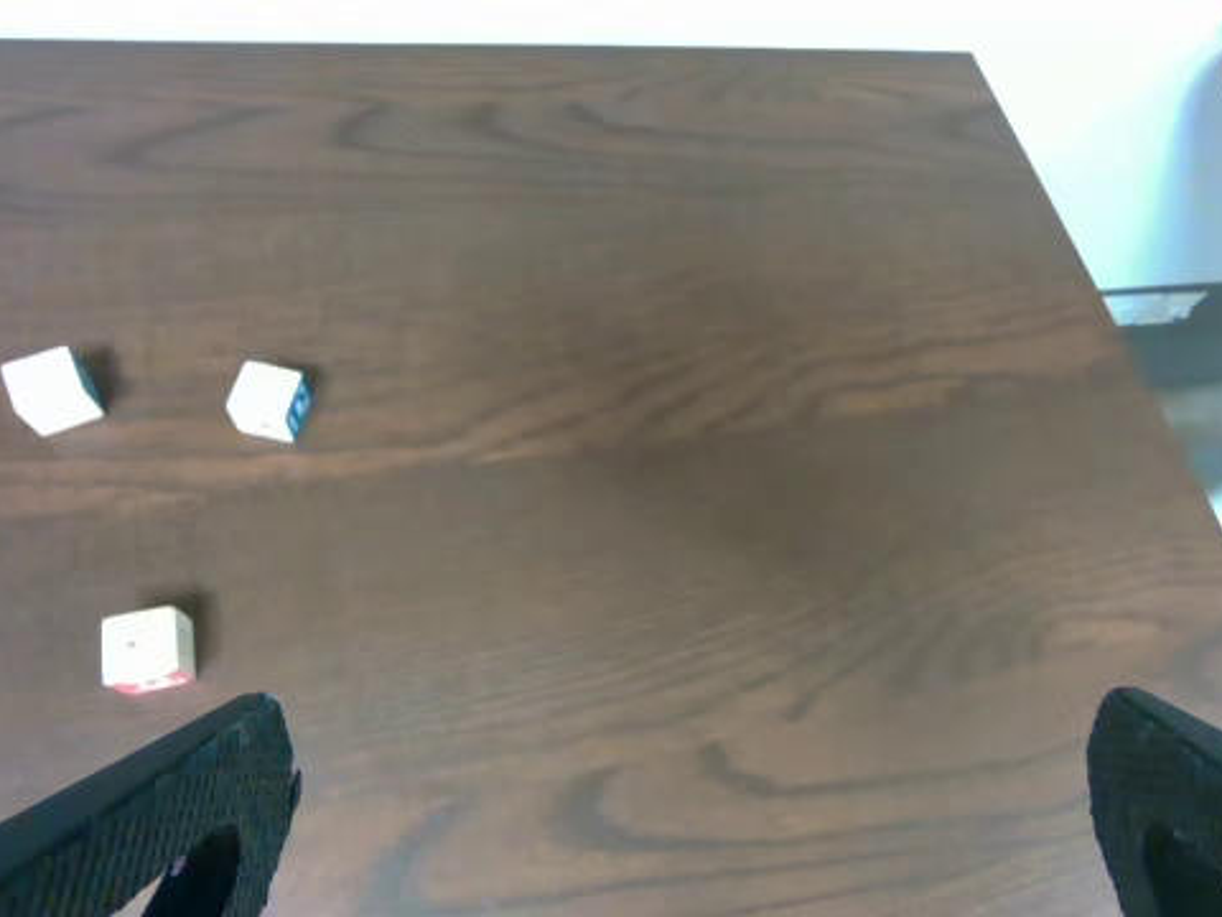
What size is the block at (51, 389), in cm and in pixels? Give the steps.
Real size ≈ 4.0 cm
Opposite edges: (40, 355), (65, 430)
Apparent size = √((65 − 40)² + (430 − 355)²) = 79 px
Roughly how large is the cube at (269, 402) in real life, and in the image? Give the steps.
Real size ≈ 3.7 cm
Opposite edges: (262, 434), (277, 367)
Apparent size = √((277 − 262)² + (434 − 367)²) = 69 px
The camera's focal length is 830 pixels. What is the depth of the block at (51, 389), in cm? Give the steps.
Distance = focal length × real size ÷ apparent size = 830 × 4.0 ÷ 79 = 42.0 cm
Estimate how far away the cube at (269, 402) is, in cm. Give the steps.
Distance = focal length × real size ÷ apparent size = 830 × 3.7 ÷ 69 = 44.5 cm
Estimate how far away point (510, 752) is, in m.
0.417
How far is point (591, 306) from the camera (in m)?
0.544
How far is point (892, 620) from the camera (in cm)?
49.1
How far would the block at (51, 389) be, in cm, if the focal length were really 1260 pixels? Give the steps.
Distance = focal length × real size ÷ apparent size = 1260 × 4.0 ÷ 79 = 63.8 cm
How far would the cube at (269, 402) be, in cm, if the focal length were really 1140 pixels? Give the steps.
Distance = focal length × real size ÷ apparent size = 1140 × 3.7 ÷ 69 = 61.1 cm
